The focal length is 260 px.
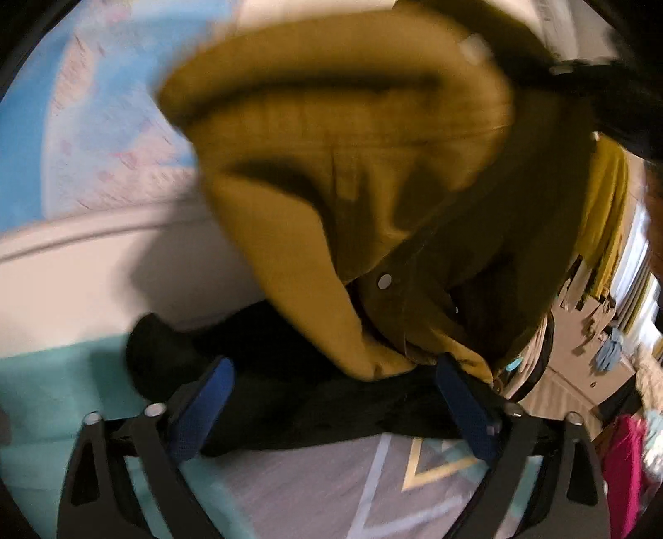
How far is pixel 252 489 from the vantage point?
131 mm

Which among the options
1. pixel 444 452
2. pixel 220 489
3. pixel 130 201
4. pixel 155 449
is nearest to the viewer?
pixel 155 449

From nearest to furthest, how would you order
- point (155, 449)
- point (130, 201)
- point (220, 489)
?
point (155, 449) < point (220, 489) < point (130, 201)

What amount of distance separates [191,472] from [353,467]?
0.123 metres

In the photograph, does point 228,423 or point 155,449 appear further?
point 228,423

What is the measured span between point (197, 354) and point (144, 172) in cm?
14.4

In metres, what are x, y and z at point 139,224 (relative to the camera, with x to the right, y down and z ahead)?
(-0.156, -0.051, 0.161)

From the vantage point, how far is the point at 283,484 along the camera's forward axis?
5.56 inches

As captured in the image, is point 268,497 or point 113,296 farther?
point 113,296

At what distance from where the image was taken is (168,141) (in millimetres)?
144

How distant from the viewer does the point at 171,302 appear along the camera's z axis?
192mm

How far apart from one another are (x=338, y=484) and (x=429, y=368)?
0.129m

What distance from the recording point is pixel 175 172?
162mm

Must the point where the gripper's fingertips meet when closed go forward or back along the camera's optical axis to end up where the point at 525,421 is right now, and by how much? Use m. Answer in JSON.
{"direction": "back", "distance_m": 0.072}

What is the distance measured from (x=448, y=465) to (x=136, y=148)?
36.5 cm

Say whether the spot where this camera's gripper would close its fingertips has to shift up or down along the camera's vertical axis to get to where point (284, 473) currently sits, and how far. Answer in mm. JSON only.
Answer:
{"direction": "down", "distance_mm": 101}

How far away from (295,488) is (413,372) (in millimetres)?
137

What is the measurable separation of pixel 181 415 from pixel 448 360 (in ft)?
0.370

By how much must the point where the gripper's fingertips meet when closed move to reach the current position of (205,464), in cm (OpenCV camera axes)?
(-9.1, 9.3, 0.6)

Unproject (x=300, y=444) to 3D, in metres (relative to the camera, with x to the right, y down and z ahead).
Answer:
(-0.023, 0.117, 0.164)

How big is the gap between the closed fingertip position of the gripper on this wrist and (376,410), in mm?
98

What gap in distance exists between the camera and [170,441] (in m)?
0.061

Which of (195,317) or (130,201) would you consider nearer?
(130,201)

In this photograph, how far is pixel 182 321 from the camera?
0.635 ft

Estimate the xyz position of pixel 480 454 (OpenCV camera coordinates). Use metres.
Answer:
(0.054, 0.061, 0.067)

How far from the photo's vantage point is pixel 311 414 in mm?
174

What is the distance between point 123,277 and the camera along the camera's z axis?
16.8cm
